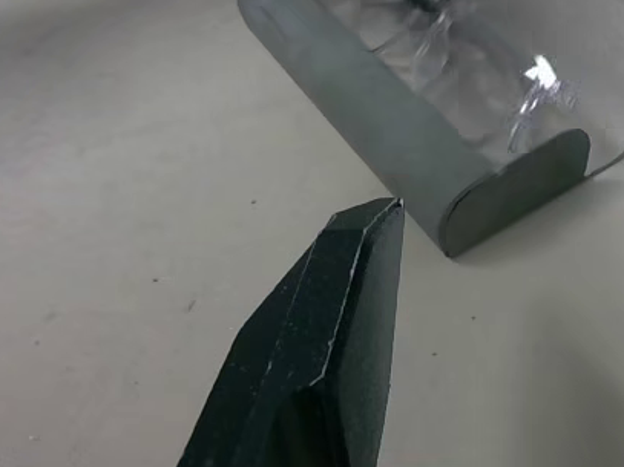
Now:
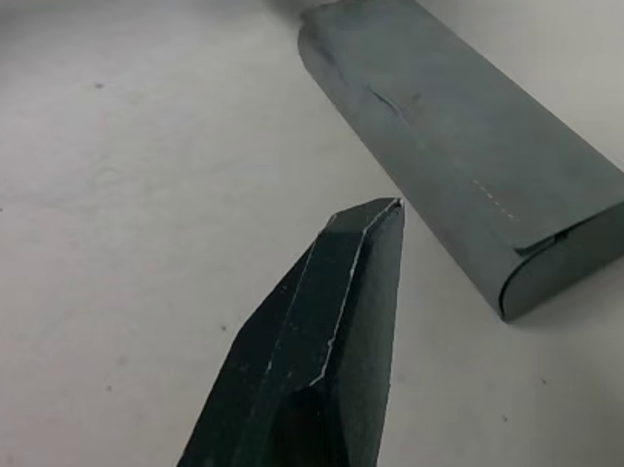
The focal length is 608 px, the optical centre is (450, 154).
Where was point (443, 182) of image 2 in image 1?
[385, 129]
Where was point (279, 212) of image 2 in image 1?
[223, 165]
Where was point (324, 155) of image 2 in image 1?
[267, 110]
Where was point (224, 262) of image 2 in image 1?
[168, 215]
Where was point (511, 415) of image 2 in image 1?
[454, 344]
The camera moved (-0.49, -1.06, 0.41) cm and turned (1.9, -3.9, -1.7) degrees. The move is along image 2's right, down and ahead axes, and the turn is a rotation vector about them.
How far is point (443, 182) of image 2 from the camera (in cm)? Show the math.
Same point in image 1: (385, 129)
Lens distortion: small
With the camera's turn undone = (385, 129) rotated by (-1.9, 3.9, 1.7) degrees = (427, 148)
Disparity in y = 148 - 182 = -34 px
Pixels from centre = 148 - 154 = -6 px
Depth = (focal length * move down - pixels from centre * move ahead) / disparity = (608 * (-1.06) - (-6) * 0.41) / (-34) = (-644.48 - (-2.46)) / (-34) = -642.02 / (-34) = 18.9 cm
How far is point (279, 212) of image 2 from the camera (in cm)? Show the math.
Same point in image 1: (223, 165)
Lens distortion: small
With the camera's turn undone = (223, 165) rotated by (-1.9, 3.9, 1.7) degrees = (268, 179)
Disparity in y = 179 - 212 = -33 px
Pixels from centre = 179 - 154 = 25 px
Depth = (focal length * move down - pixels from centre * move ahead) / disparity = (608 * (-1.06) - 25 * 0.41) / (-33) = (-644.48 - 10.25) / (-33) = -654.73 / (-33) = 19.8 cm
